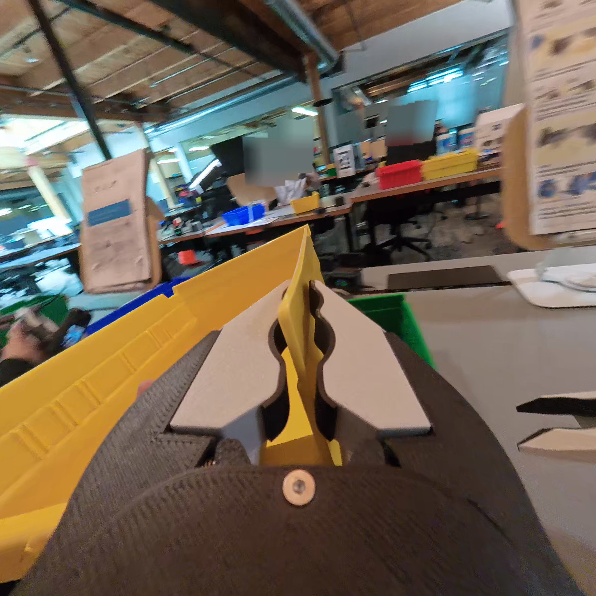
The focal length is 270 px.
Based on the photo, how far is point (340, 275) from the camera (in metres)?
0.71

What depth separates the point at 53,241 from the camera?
4.72 metres

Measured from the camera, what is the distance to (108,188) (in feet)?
3.08

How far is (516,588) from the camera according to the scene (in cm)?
3.8

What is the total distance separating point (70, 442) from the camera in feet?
0.62

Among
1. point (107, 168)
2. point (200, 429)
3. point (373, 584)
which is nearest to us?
point (373, 584)

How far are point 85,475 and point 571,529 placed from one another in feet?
1.23

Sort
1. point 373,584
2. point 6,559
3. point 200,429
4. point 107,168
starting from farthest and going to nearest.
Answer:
1. point 107,168
2. point 6,559
3. point 200,429
4. point 373,584

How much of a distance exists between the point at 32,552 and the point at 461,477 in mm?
155

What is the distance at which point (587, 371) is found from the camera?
1.173 feet

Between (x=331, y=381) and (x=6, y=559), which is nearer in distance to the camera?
(x=331, y=381)

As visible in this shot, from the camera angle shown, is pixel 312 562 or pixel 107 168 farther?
pixel 107 168

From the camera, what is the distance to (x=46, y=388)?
0.19m

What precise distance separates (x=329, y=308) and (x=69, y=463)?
21.4cm

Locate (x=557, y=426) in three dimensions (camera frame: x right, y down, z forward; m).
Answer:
(0.303, 0.150, 0.304)

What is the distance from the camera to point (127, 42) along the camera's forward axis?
4206 mm

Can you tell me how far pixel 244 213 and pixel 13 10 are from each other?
13.116ft

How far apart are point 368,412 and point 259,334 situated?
44 millimetres

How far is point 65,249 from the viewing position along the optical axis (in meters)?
3.43

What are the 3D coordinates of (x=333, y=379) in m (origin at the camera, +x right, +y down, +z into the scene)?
(0.010, 0.023, 0.076)

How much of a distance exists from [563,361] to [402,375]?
47.4 centimetres

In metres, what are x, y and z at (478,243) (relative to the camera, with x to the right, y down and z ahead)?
(1.744, -0.523, 2.570)

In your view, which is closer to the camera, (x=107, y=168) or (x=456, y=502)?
(x=456, y=502)
